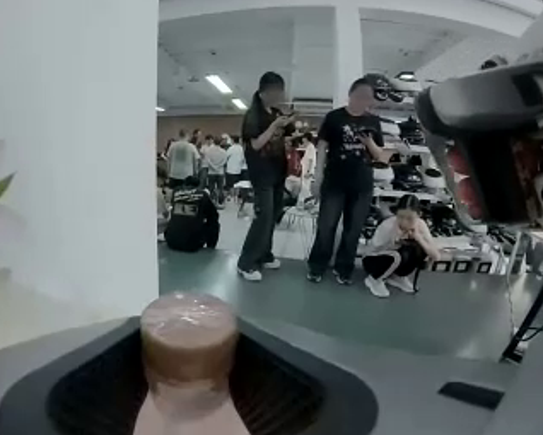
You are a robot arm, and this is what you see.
**Question:** Which is farther from the spot the photo was taken from, pixel column 400, row 258 or the small container located at column 188, row 348?
[a] the small container located at column 188, row 348
[b] pixel column 400, row 258
**Answer:** [b]

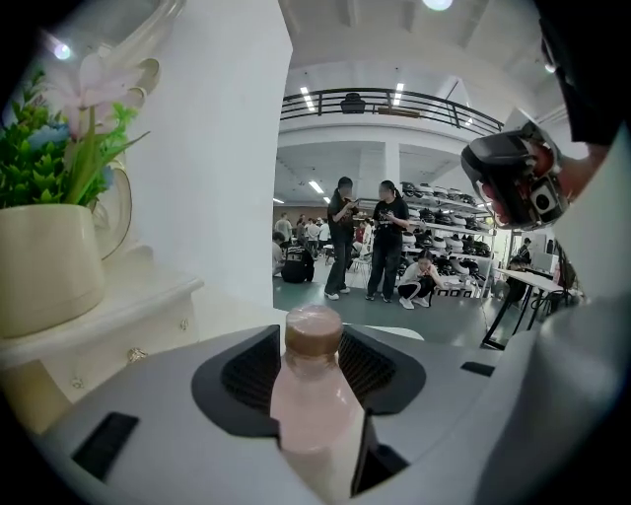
**Question:** Which is farther from the spot the photo was taken from, pixel column 445, row 276 or pixel column 412, row 274?
[a] pixel column 445, row 276
[b] pixel column 412, row 274
**Answer:** [a]

